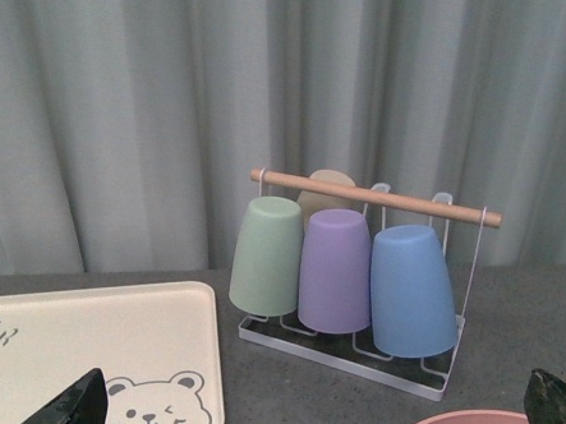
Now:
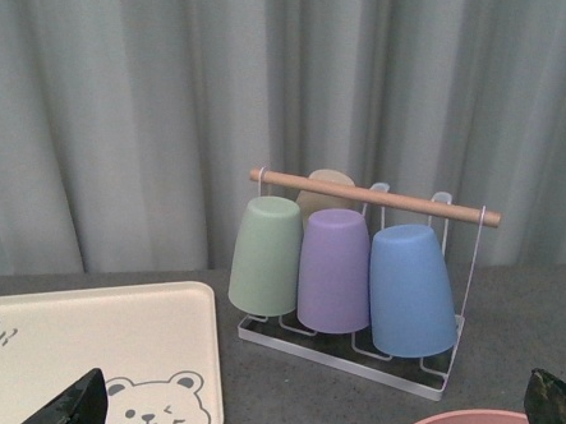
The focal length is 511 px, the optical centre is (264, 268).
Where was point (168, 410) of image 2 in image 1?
[168, 410]
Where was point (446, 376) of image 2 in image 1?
[447, 376]
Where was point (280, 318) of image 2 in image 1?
[281, 318]
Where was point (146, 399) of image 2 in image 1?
[147, 399]
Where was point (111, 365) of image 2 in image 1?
[112, 365]
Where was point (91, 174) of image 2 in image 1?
[92, 174]
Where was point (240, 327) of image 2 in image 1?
[241, 327]
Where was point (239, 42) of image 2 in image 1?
[240, 42]
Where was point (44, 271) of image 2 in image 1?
[44, 271]
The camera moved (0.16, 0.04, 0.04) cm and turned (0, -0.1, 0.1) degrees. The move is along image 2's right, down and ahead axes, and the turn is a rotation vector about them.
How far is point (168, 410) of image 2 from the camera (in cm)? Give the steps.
Same point in image 1: (168, 410)
Lens distortion: small
Without the rotation = (168, 410) rotated by (0, 0.1, -0.1) degrees = (169, 410)
Shift in x = 169 − 168 = 1 px, too small to triangulate
Depth by eye ≈ 48.8 cm
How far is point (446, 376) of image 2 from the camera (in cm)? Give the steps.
Same point in image 1: (447, 376)
Lens distortion: small
Without the rotation = (447, 376) rotated by (0, 0.1, -0.1) degrees = (448, 376)
Shift in x = 448 − 446 = 2 px, too small to triangulate
Depth by eye ≈ 50.8 cm
